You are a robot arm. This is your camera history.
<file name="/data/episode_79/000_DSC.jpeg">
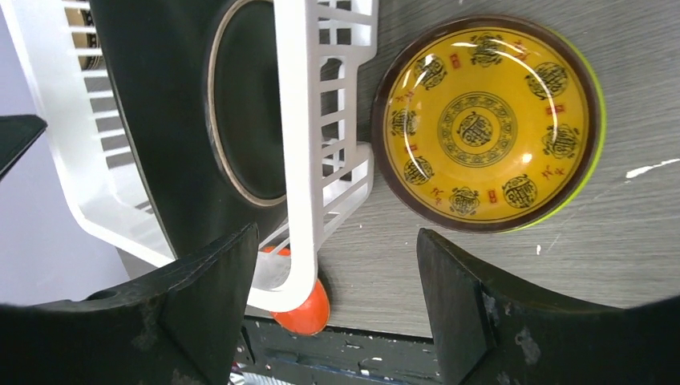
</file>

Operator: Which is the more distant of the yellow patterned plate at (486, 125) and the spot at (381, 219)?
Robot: Of the yellow patterned plate at (486, 125) and the spot at (381, 219), the one sitting further away is the spot at (381, 219).
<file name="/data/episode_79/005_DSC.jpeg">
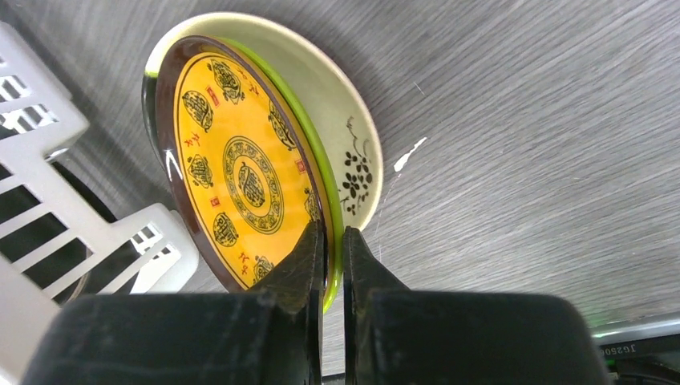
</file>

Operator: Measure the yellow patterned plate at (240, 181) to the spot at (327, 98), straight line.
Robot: A string stretched from the yellow patterned plate at (240, 181) to the spot at (327, 98) would measure 0.071 metres.
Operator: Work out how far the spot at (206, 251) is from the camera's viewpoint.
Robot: The depth of the spot at (206, 251) is 0.223 metres.
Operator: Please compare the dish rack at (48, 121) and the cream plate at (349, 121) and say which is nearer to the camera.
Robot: Checking the dish rack at (48, 121) against the cream plate at (349, 121), the one with less depth is the cream plate.
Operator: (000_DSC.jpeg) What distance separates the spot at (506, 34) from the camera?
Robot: From the lens, the spot at (506, 34) is about 0.215 metres away.
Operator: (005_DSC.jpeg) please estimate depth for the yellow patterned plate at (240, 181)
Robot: Judging by eye, the yellow patterned plate at (240, 181) is 0.204 metres from the camera.
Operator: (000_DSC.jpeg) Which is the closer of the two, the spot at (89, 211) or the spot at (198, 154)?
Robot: Looking at the spot at (89, 211) and the spot at (198, 154), the camera sits closer to the spot at (198, 154).
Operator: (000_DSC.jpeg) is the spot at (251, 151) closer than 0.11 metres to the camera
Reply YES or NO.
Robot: NO
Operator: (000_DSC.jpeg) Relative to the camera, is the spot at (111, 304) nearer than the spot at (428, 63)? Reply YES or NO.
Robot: YES
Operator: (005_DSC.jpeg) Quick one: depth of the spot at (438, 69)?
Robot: Along the camera's viewing axis, the spot at (438, 69) is 0.161 metres out.
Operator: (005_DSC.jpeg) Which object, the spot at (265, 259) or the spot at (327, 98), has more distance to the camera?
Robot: Of the spot at (265, 259) and the spot at (327, 98), the more remote from the camera is the spot at (265, 259).
